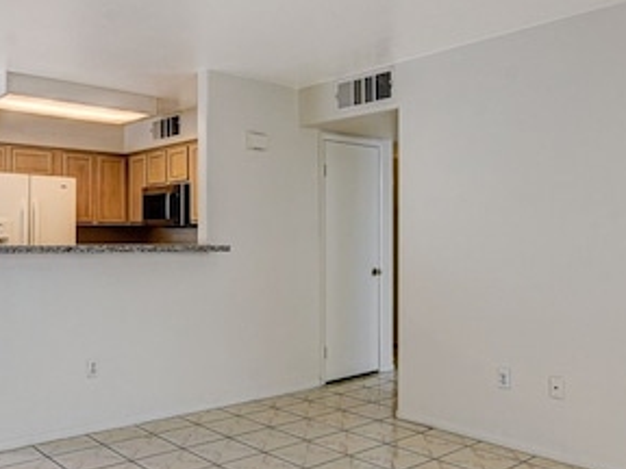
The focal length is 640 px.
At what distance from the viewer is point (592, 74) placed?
3425 mm

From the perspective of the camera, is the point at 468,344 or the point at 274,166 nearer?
the point at 468,344

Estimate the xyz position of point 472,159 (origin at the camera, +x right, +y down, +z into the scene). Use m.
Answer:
(0.91, -0.44, 3.90)

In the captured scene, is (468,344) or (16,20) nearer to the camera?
(16,20)

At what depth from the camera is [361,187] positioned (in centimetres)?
544

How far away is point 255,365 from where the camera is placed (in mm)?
4634

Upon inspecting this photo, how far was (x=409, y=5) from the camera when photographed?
3.28m

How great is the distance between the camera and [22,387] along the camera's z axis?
3.48 meters

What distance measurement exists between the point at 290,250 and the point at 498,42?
201 cm

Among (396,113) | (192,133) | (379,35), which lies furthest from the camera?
(192,133)

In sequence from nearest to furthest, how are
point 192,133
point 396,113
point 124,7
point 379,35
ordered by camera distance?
point 124,7 < point 379,35 < point 396,113 < point 192,133

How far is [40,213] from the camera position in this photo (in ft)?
17.1

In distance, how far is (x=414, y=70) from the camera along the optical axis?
419cm

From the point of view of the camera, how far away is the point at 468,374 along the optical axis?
391 centimetres

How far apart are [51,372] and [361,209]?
2832mm

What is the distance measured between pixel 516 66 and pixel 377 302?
247cm

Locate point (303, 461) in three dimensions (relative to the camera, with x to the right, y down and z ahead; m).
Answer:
(-0.06, 1.18, 3.34)

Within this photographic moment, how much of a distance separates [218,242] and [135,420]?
1297 mm

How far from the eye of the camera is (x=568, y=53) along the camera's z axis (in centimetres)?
351

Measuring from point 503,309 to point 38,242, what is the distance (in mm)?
3678

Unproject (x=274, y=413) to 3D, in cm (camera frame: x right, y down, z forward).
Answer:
(-27, 120, 427)

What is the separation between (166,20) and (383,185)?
2729 millimetres

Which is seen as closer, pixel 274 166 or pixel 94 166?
pixel 274 166
